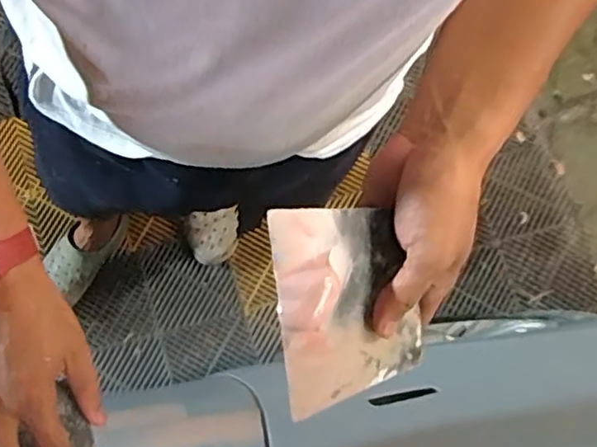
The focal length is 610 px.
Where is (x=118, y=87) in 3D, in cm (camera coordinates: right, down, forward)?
(-11.5, -8.7, 37.4)

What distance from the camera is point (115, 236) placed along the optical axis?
1.354 meters

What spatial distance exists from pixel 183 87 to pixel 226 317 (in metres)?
1.092

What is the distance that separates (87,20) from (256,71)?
0.101 m

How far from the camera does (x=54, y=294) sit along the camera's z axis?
16.83 inches

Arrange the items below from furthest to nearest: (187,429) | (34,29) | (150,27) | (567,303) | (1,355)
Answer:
1. (567,303)
2. (187,429)
3. (34,29)
4. (1,355)
5. (150,27)

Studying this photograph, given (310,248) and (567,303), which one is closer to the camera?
(310,248)

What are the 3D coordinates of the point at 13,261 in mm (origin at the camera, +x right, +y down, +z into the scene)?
(-205, 28, 408)

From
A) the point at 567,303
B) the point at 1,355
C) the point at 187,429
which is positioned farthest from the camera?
the point at 567,303

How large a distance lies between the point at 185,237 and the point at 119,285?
0.194 m

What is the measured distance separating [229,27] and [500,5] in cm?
18.0

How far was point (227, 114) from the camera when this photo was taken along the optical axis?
39.2 cm

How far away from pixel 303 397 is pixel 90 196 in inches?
17.35

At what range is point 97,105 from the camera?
427 millimetres

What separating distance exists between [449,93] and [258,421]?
36.1 centimetres

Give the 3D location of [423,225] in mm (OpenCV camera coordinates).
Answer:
(73, 1, 397)

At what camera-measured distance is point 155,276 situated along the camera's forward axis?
4.600 ft

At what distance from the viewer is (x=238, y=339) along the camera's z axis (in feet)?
4.590

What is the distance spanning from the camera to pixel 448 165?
15.69 inches

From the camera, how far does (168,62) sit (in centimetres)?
34.3

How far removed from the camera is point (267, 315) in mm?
1413

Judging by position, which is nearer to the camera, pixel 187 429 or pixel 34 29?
pixel 34 29

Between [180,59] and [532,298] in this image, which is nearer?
[180,59]
